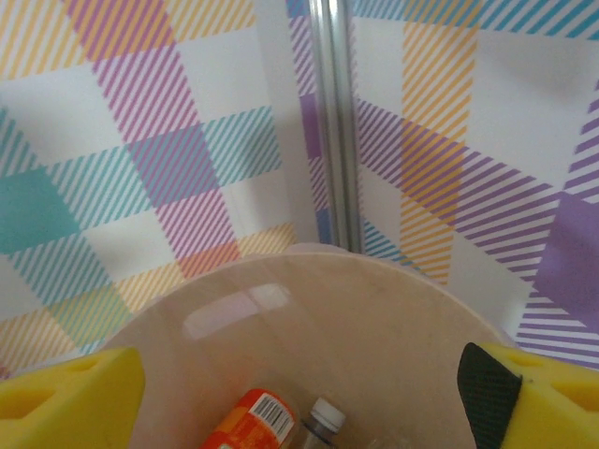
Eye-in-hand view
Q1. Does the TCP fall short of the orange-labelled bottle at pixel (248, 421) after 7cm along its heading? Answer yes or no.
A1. Yes

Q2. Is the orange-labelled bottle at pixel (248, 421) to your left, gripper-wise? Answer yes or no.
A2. Yes

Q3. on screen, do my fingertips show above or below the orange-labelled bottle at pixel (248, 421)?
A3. Above

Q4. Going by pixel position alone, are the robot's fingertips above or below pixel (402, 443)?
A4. Above

